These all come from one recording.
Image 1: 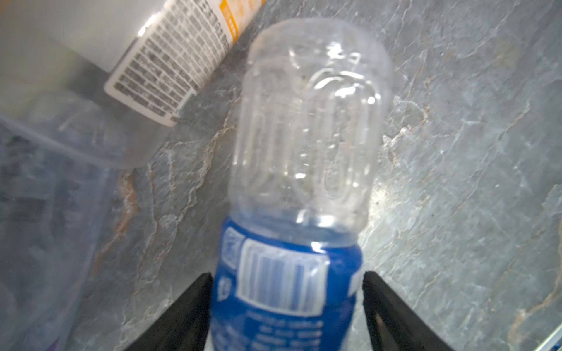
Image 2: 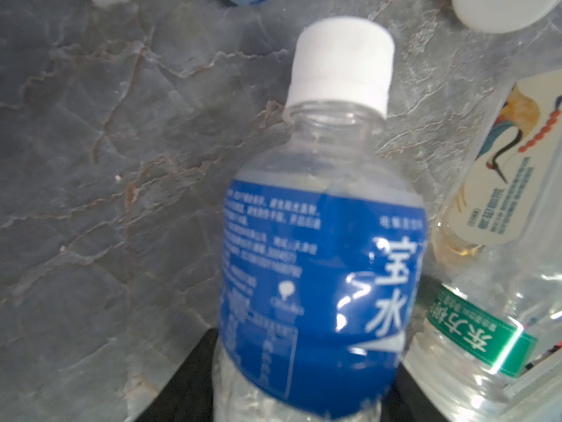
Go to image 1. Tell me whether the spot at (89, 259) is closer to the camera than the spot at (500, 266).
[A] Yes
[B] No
[A] Yes
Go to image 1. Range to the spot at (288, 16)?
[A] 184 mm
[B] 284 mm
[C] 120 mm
[C] 120 mm
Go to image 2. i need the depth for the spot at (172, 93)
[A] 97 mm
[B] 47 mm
[A] 97 mm
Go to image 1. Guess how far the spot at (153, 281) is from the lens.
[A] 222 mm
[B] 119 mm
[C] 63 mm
[B] 119 mm
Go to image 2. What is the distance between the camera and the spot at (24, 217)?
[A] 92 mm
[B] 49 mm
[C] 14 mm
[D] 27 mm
[A] 92 mm
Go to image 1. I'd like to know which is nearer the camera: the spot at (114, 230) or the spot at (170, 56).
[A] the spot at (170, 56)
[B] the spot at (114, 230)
[A] the spot at (170, 56)
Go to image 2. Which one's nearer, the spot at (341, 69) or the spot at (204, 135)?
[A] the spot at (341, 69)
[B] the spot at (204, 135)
[A] the spot at (341, 69)
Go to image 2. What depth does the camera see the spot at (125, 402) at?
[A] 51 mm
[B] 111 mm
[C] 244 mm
[B] 111 mm
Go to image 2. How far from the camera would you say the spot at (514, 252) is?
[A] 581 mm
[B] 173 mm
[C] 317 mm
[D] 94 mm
[D] 94 mm
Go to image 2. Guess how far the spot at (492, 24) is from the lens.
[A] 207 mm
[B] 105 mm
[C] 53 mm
[B] 105 mm
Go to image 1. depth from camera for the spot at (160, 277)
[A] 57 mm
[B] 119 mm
[B] 119 mm
